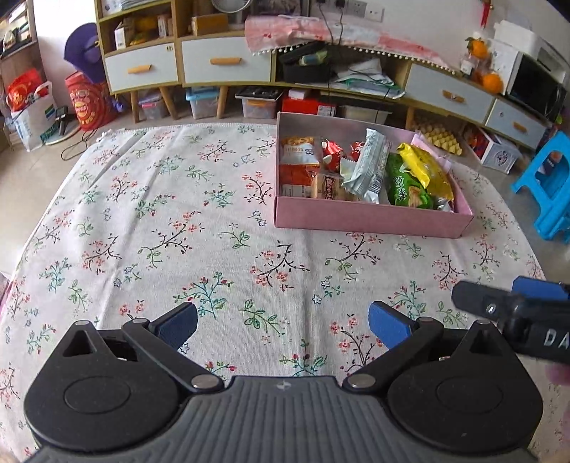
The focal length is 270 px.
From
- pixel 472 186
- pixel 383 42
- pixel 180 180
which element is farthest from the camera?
pixel 383 42

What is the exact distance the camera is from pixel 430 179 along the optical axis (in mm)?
276

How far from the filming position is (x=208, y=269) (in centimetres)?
25.0

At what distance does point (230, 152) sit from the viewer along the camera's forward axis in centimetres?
36.8

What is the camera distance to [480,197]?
1.192ft

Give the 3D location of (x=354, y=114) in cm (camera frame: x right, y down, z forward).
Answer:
(31.0, -54.8, 101.7)

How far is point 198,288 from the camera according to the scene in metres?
0.24

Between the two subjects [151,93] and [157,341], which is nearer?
[157,341]

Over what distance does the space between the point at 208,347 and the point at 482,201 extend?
1.515ft

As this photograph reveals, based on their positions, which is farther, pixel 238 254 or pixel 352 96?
pixel 352 96

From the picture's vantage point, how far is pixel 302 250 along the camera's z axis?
0.887 ft

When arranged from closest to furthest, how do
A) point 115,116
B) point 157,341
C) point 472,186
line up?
point 157,341 < point 472,186 < point 115,116

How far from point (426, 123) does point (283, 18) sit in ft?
2.82

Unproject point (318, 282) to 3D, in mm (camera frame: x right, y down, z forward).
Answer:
(34, 38, 249)

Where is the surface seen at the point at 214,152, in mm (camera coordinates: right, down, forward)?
(-99, -132, 367)

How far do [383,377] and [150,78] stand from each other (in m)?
1.24

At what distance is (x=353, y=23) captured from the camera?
0.86 meters

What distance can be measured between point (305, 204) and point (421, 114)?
1.32 meters

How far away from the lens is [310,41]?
76.6cm

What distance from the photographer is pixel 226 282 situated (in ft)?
0.79

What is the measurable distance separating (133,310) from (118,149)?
11.90 inches

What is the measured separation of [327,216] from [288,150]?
0.366ft

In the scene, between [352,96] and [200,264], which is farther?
[352,96]
